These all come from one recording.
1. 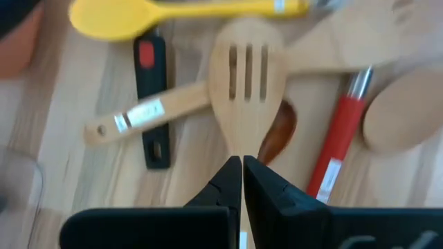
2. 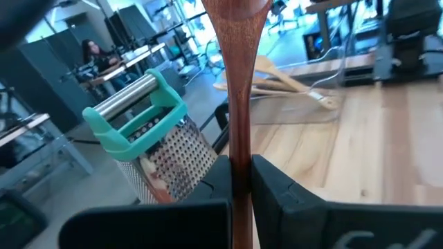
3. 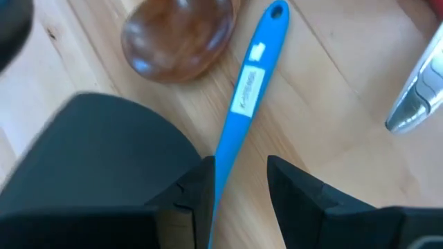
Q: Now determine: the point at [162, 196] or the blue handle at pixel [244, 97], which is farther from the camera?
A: The blue handle at pixel [244, 97].
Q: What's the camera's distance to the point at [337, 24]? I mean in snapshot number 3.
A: About 0.125 m.
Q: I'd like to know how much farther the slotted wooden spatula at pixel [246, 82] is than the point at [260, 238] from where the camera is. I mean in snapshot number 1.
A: About 0.101 m.
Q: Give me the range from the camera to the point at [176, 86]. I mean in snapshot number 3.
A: About 0.142 m.
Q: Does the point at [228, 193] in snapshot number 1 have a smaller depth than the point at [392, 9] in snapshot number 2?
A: Yes.
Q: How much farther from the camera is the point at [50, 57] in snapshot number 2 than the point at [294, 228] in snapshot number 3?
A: 3.503 m.
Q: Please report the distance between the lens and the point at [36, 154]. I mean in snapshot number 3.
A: About 0.117 m.
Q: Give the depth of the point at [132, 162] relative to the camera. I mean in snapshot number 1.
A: About 0.213 m.
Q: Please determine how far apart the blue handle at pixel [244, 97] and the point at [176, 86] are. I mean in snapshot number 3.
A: About 0.048 m.
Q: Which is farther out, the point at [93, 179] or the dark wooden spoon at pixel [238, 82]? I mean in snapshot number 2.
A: The point at [93, 179].
